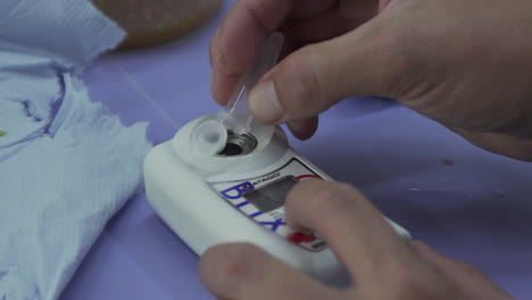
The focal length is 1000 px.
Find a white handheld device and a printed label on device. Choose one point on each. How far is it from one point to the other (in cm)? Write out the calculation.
White handheld device: pixel (238, 185), depth ≈ 36.5 cm
Printed label on device: pixel (271, 200), depth ≈ 35.9 cm
Gap across the image ≈ 1.3 cm
Depth gap = 36.5 − 35.9 = 0.6 cm
Distance = √(gap across the image² + depth gap²) = √(1.3² + 0.6²) = 1.4 cm
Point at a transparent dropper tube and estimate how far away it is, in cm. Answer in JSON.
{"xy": [237, 103], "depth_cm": 39.5}
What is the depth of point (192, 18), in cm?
51.7
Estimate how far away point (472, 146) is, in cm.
43.6
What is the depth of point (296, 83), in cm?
35.1
